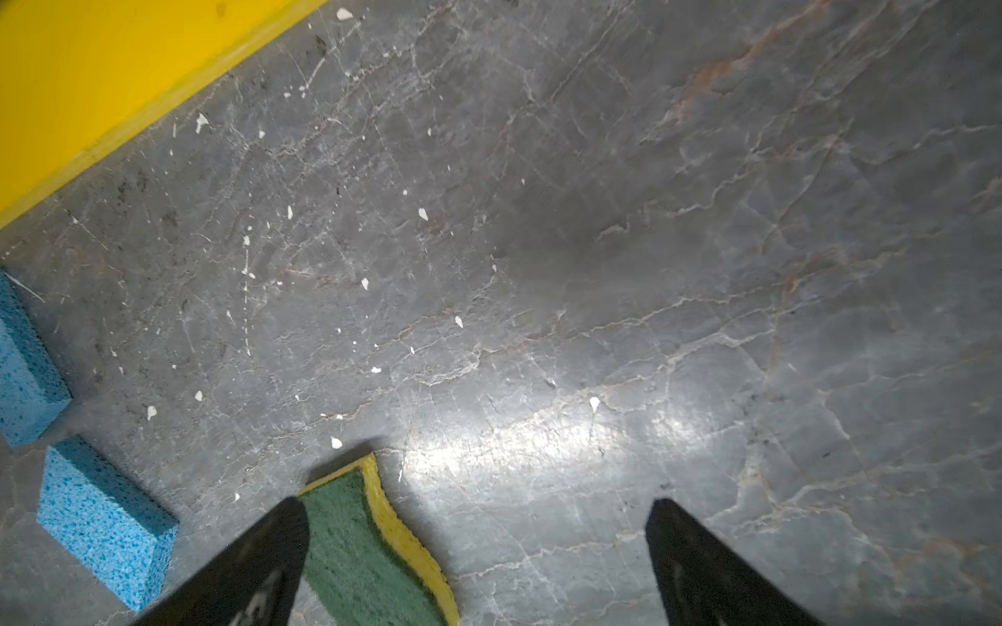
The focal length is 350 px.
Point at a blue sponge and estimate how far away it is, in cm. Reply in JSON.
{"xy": [99, 516], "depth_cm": 27.0}
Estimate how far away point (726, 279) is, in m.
0.154
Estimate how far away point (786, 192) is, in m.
0.144
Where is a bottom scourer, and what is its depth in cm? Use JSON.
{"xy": [373, 577], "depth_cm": 19.6}
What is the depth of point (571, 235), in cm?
16.9
